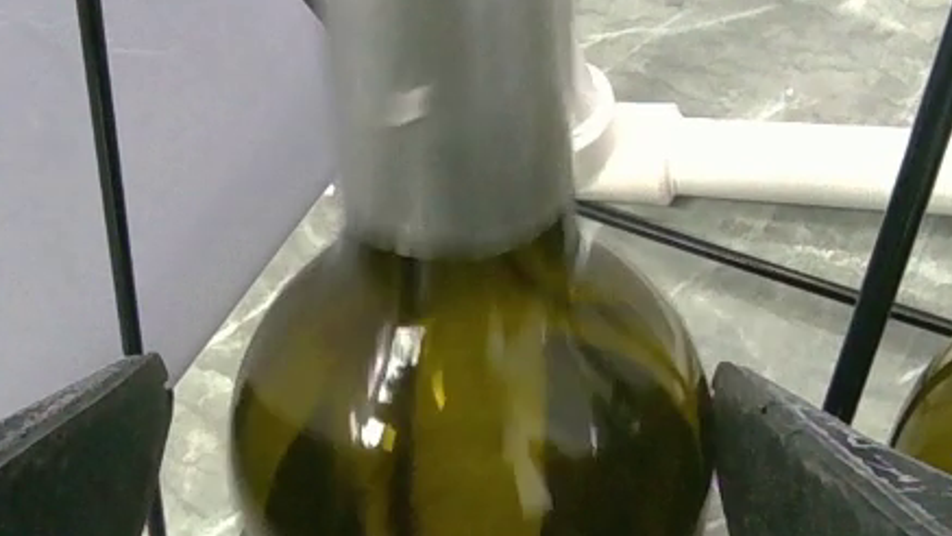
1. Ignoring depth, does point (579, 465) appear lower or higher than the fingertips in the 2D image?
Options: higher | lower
lower
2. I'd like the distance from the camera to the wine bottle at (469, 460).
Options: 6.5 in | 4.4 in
4.4 in
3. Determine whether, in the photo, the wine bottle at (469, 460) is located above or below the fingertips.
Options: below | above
below
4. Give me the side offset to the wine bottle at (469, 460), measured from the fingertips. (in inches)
right by 0.2 in
